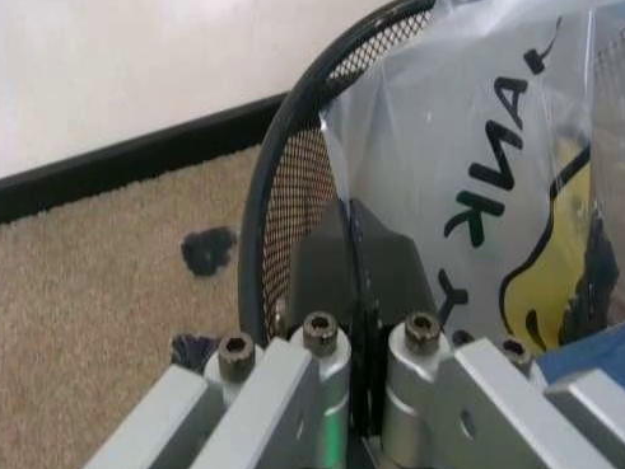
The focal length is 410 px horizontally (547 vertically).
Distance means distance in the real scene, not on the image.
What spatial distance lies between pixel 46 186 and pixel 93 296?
0.400 ft

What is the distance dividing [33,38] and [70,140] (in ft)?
0.322

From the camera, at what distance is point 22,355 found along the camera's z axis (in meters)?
0.424

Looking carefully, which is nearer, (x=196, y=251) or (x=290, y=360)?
(x=290, y=360)

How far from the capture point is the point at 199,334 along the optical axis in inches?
16.56

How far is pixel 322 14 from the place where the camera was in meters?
0.443

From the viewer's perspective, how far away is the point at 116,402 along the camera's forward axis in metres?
0.397

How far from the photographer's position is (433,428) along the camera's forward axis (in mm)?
88

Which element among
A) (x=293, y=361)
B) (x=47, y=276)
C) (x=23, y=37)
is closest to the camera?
(x=293, y=361)

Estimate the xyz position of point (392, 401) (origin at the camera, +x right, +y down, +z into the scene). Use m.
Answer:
(0.018, 0.028, 0.092)

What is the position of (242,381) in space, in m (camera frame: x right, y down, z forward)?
(-0.014, 0.023, 0.086)

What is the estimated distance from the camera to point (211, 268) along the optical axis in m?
0.455

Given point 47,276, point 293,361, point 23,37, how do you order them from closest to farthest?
point 293,361 < point 23,37 < point 47,276

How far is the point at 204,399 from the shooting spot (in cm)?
7.6

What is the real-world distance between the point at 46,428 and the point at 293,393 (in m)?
0.419

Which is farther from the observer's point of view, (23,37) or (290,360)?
(23,37)

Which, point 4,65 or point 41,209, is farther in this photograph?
point 41,209

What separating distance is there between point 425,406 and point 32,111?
1.565 ft

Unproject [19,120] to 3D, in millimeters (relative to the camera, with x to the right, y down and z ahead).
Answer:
(-306, -90, 426)

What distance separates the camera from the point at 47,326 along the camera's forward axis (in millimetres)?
436

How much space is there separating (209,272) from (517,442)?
16.31 inches

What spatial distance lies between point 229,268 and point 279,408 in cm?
39.5

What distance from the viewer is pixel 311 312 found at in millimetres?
97
